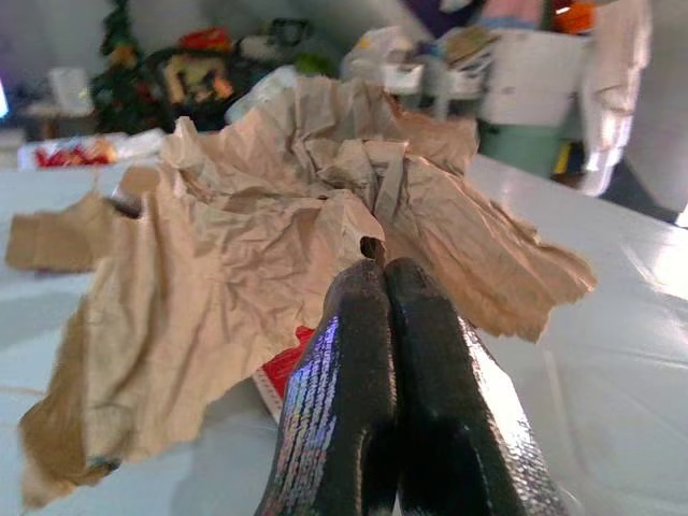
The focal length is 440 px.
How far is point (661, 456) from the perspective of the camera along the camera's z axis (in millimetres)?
234

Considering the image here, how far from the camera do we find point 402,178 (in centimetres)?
14.8

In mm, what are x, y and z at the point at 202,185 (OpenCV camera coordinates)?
(-52, -24, 162)

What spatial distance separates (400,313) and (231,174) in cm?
11.0

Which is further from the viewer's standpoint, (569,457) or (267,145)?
(569,457)

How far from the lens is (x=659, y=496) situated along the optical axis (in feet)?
0.698

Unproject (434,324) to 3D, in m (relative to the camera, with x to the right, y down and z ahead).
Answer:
(0.014, 0.011, 0.068)

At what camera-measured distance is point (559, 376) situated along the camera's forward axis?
281mm

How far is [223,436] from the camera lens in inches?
7.85

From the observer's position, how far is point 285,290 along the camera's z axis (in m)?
0.142

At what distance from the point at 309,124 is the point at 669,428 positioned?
26.7 centimetres

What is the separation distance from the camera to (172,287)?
5.72 inches

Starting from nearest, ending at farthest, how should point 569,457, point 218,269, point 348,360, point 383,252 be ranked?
point 348,360 → point 383,252 → point 218,269 → point 569,457

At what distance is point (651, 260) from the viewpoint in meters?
0.474

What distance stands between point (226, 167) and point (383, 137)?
0.060 meters

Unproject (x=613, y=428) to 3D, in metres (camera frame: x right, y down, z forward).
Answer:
(0.153, 0.101, 0.247)

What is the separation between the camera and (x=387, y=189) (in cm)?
14.8

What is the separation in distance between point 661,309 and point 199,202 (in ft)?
1.328

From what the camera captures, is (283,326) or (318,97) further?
(318,97)

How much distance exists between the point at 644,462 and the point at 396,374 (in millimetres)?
243

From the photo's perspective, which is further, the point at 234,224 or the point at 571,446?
the point at 571,446

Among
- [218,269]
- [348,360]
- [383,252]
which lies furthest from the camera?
[218,269]

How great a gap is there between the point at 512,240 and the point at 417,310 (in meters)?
0.067
